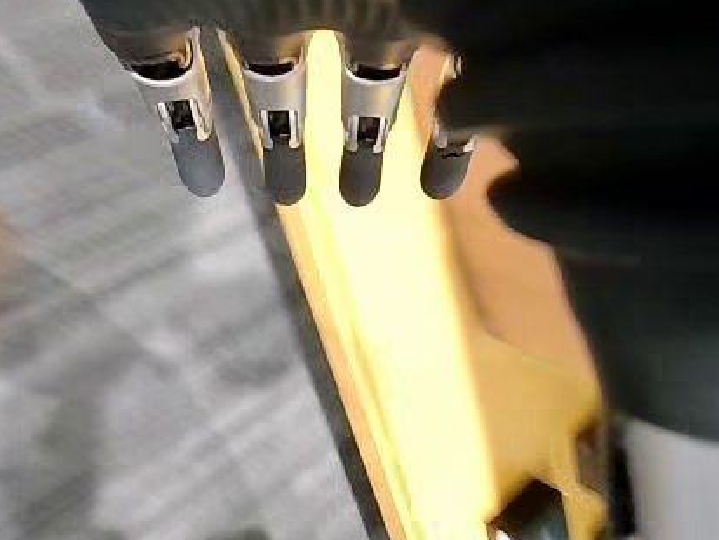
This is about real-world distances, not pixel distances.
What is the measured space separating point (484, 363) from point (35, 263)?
1.630 ft

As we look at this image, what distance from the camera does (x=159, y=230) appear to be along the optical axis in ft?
1.848

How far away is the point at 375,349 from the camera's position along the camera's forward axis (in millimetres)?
520

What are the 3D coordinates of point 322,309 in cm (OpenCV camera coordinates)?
(-3.9, 4.0, 54.1)

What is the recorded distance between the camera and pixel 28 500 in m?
0.509

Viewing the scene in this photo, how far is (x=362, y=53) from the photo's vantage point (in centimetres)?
11.1

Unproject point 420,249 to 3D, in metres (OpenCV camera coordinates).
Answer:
(0.060, -0.021, 0.536)

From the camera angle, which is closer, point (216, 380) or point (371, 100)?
point (371, 100)

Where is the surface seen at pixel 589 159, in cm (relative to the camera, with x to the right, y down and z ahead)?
(2.4, -1.2, 5.7)

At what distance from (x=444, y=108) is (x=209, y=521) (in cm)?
69.1

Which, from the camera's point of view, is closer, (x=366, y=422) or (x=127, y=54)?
(x=127, y=54)

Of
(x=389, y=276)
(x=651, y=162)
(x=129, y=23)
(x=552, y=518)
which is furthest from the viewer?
(x=552, y=518)

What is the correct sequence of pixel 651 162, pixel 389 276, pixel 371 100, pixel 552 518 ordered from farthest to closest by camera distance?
pixel 552 518 → pixel 389 276 → pixel 371 100 → pixel 651 162

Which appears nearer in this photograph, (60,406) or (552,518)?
(60,406)

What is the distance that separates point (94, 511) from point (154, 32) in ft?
2.013

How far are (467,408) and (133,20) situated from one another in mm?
591

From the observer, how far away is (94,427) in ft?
1.780

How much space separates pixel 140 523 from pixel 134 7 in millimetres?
646

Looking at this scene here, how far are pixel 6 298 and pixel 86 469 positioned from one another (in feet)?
0.670

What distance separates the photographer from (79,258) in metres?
0.518

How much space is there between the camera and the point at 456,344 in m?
0.589

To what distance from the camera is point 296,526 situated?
726mm

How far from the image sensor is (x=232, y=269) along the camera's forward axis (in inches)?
24.40
